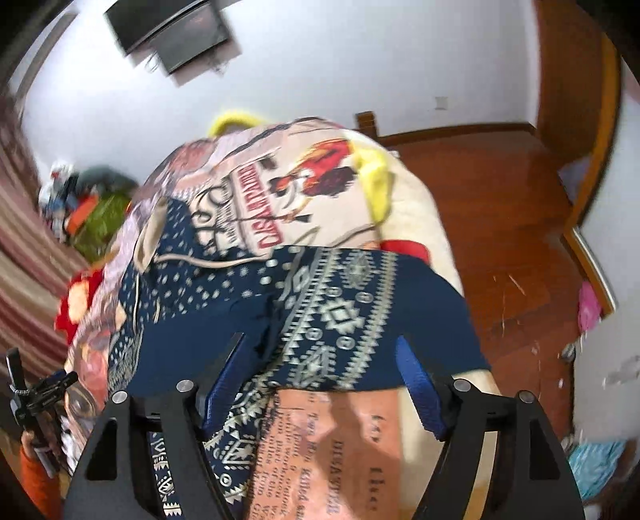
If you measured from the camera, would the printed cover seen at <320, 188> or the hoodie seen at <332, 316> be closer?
the hoodie
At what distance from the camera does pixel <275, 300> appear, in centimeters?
about 24.9 cm
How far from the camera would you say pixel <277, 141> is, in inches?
about 20.1 in
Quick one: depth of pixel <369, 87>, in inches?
about 43.3 in
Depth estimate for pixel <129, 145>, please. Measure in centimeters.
about 110.5 cm
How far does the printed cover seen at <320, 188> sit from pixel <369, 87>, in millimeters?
about 1197 mm
